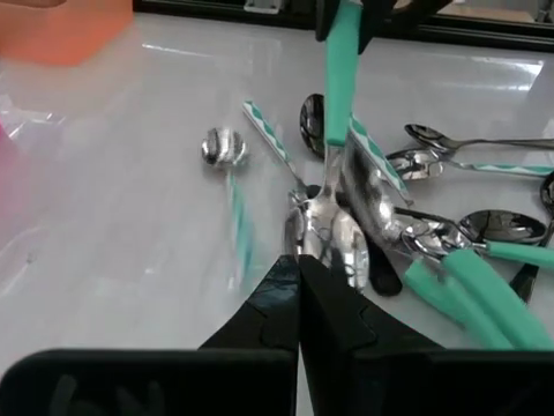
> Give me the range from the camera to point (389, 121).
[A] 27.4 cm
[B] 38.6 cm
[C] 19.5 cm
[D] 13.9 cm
[B]
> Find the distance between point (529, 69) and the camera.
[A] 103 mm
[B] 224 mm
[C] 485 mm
[C]
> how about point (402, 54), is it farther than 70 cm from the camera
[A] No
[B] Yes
[A]
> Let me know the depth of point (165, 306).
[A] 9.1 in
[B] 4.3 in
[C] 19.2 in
[A]
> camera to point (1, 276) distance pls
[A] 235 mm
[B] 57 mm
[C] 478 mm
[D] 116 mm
[A]
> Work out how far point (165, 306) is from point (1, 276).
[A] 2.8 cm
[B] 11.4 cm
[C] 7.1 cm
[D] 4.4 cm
[B]
